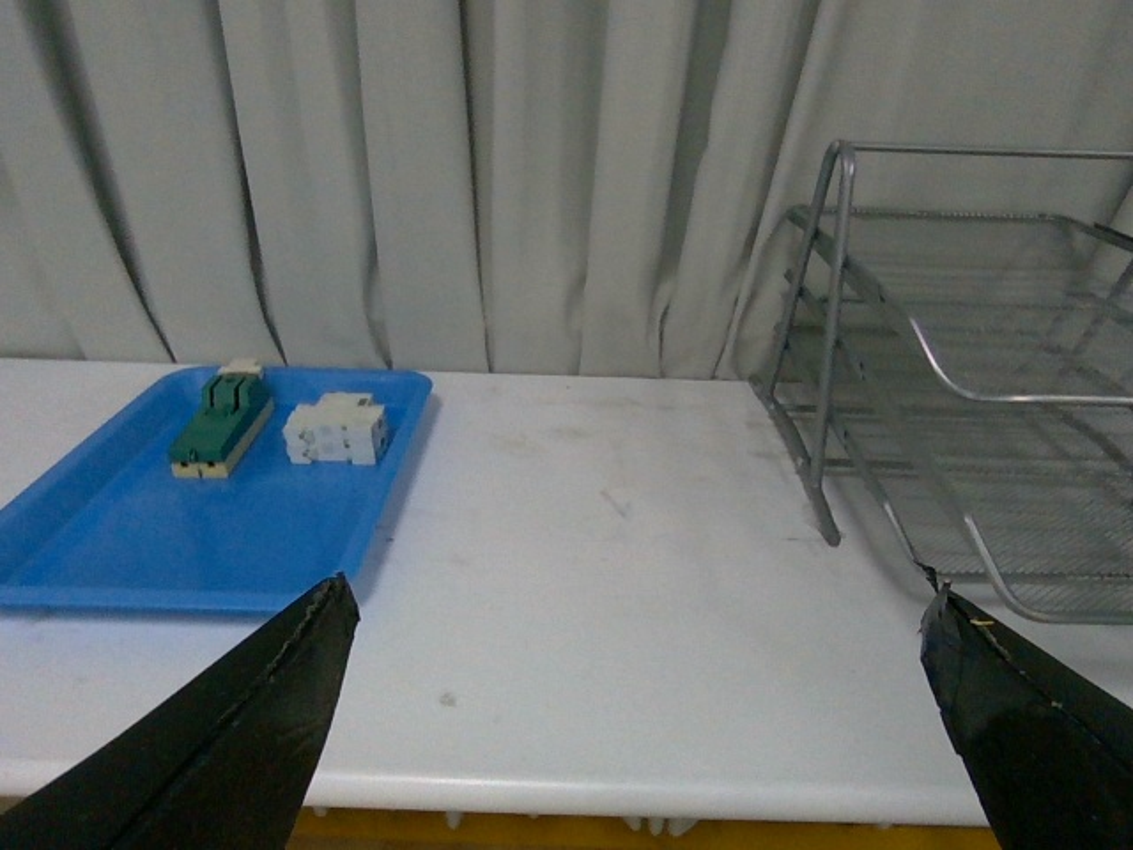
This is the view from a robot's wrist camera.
(1) Is the white blocky component lost if only the left half of the frame is kept?
Solution: no
(2) To move the flat blue tray at <107, 549> off the picture by the shortest route, should it be slid right or left?
Solution: left
